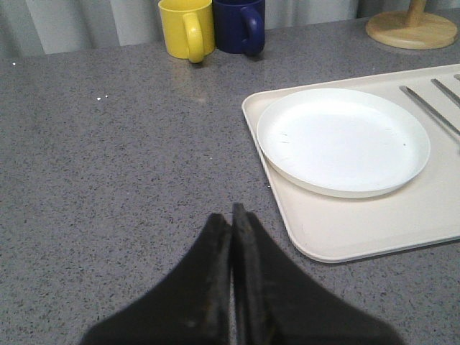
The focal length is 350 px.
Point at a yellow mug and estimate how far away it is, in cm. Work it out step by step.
Location: (187, 21)
Endpoints: (163, 32), (213, 28)
Size in pixels = sqrt((213 - 163)^2 + (32 - 28)^2) = 50 px
True size: about 8.3 cm
Depth = focal length * true size / size in pixels = 350 * 8.3 / 50 = 58.1 cm
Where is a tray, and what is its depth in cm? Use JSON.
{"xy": [334, 230], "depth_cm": 32.0}
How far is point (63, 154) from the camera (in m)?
0.423
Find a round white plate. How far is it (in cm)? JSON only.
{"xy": [342, 143], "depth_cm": 40.8}
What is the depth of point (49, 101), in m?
0.516
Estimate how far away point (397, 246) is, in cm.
29.8
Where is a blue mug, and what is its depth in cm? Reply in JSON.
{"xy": [238, 18], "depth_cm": 56.0}
